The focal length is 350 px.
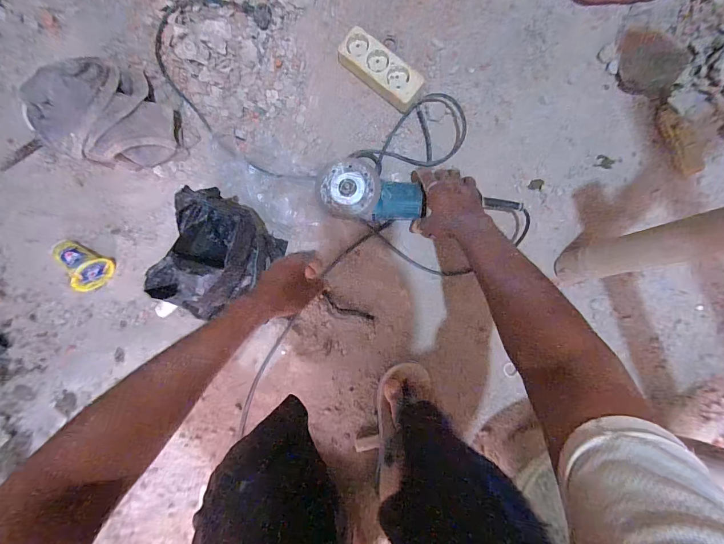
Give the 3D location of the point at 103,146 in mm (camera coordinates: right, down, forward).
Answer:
(-426, -207, 581)

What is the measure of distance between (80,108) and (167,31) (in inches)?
9.01

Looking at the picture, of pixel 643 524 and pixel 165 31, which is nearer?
pixel 643 524

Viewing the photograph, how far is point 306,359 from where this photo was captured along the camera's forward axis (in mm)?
654

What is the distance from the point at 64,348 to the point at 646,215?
112.2 centimetres

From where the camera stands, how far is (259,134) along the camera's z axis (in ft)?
2.196

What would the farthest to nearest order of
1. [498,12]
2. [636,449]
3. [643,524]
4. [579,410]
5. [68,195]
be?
1. [68,195]
2. [498,12]
3. [579,410]
4. [636,449]
5. [643,524]

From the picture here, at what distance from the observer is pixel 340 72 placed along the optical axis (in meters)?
0.648

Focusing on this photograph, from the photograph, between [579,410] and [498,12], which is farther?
[498,12]

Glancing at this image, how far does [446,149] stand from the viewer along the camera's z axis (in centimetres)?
62.9

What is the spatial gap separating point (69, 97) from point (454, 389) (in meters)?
0.808

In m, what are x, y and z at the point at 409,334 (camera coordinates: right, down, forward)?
(0.087, 0.114, 0.648)

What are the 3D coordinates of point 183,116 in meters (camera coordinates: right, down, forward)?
(-0.344, -0.299, 0.678)

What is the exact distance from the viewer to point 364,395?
659mm

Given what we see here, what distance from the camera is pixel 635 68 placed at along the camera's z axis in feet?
2.016

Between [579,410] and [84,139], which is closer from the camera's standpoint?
[579,410]

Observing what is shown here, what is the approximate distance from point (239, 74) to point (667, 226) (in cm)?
73.0

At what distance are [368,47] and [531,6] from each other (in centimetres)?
30.0

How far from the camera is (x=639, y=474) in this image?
7.94 inches

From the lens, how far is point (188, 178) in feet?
2.234

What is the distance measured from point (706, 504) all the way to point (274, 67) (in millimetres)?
767

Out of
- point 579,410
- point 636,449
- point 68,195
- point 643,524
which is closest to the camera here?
point 643,524

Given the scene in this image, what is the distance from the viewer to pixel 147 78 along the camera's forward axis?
26.35 inches
